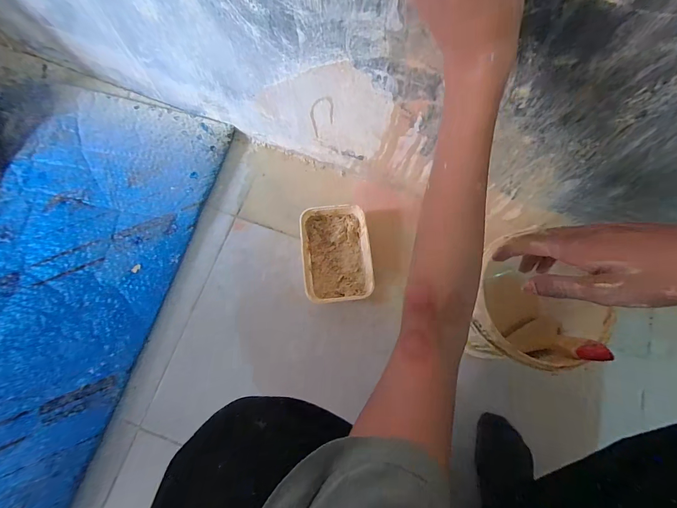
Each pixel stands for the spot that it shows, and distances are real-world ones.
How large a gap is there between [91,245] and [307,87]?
485 mm

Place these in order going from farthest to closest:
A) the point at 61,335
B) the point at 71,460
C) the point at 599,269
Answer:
the point at 61,335 → the point at 71,460 → the point at 599,269

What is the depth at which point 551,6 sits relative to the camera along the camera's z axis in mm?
276

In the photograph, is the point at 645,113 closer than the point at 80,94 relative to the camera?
Yes

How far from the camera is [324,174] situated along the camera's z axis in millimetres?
666

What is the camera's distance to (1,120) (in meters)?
0.64

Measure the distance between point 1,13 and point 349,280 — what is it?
80.5 centimetres

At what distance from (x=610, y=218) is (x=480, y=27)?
1.340ft

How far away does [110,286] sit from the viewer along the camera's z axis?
1.905 ft

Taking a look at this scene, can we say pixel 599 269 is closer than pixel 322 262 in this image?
Yes

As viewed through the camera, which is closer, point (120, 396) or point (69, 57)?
point (120, 396)

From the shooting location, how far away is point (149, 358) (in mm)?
565

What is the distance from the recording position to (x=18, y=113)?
2.114ft

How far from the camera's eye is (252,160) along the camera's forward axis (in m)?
0.67

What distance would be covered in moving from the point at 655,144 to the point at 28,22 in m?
0.99

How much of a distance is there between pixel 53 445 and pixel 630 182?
91.7 centimetres

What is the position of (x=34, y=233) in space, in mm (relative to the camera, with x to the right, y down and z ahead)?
(-557, -37, 594)

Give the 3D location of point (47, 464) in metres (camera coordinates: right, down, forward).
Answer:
(-0.454, 0.328, 0.505)

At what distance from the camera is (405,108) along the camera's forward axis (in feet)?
1.45

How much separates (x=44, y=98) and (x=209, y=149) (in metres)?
0.36

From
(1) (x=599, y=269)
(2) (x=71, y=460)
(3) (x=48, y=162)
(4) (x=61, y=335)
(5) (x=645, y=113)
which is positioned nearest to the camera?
(1) (x=599, y=269)

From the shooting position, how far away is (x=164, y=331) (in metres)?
0.58

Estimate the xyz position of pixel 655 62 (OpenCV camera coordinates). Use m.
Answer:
(0.276, -0.167, 0.282)
